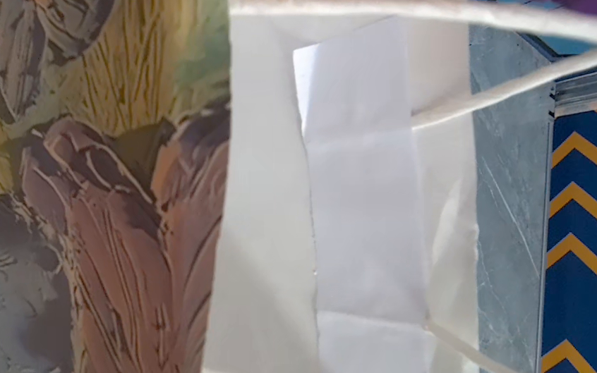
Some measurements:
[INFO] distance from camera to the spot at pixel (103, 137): 10cm
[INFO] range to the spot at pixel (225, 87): 8cm
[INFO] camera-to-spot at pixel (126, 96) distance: 9cm
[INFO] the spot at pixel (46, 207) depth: 11cm
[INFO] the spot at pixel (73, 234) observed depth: 10cm
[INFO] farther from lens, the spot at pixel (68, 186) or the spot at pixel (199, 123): The spot at pixel (68, 186)
